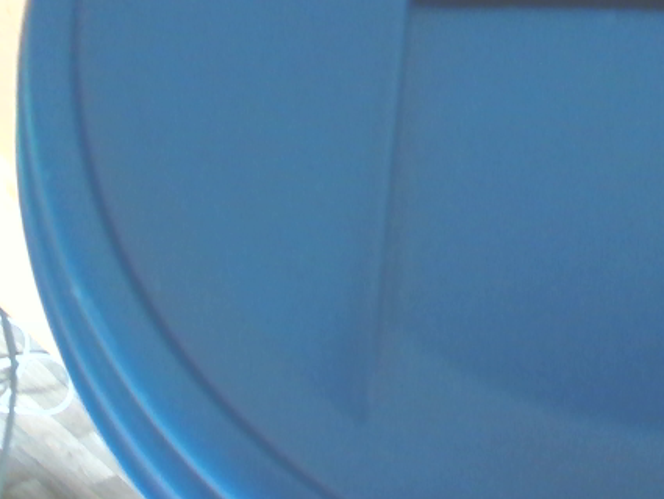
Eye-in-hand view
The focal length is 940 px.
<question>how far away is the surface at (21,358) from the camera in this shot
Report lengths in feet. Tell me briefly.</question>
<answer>The depth is 5.4 feet.</answer>
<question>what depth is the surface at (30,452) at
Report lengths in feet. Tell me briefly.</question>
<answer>Close to 6.0 feet.</answer>
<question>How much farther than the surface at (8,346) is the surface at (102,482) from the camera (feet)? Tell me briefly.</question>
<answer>The surface at (102,482) is 1.0 feet farther back.</answer>
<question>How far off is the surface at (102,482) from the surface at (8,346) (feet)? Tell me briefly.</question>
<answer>It's about 1.5 feet.</answer>
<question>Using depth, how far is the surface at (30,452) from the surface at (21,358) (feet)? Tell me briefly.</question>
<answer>I get 0.9 feet.</answer>
